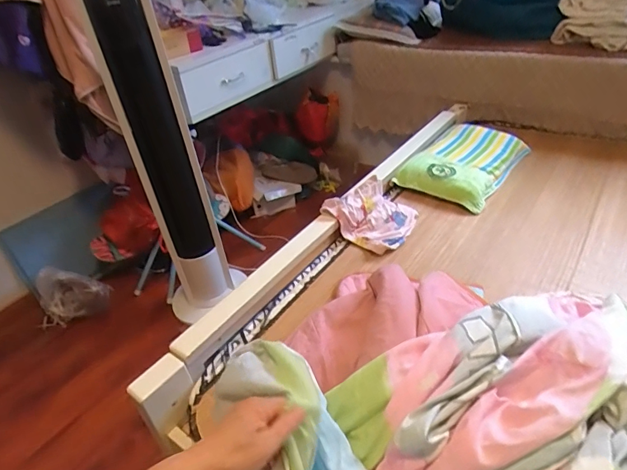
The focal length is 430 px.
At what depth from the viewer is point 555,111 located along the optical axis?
1.524m

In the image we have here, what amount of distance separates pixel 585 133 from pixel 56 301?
1.964 metres

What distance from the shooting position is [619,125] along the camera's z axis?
145.7 centimetres

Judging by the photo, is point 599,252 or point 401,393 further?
point 599,252

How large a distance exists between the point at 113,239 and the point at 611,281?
1.579 m

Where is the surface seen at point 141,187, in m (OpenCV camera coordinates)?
(-0.600, -0.167, 1.506)

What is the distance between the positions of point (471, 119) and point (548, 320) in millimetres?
1106

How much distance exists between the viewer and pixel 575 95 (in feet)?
4.874

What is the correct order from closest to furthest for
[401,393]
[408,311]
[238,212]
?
[401,393] → [408,311] → [238,212]

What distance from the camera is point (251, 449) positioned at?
1.350 feet

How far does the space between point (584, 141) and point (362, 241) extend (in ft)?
3.154

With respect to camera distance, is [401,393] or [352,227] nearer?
[401,393]

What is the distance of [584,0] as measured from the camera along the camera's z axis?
56.70 inches

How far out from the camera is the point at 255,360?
0.610m

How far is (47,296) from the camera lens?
1546 mm

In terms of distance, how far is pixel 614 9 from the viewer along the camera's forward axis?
4.500 feet

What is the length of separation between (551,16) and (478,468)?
163.1cm

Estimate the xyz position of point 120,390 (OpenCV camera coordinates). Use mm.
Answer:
(-582, 469, 1296)

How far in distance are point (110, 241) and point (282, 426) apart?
57.10 inches

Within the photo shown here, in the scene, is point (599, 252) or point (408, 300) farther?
point (599, 252)

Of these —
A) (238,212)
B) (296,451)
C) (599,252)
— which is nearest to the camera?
(296,451)

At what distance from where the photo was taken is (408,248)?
1.082m

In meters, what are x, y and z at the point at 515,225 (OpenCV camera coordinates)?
(0.533, -0.026, 1.139)
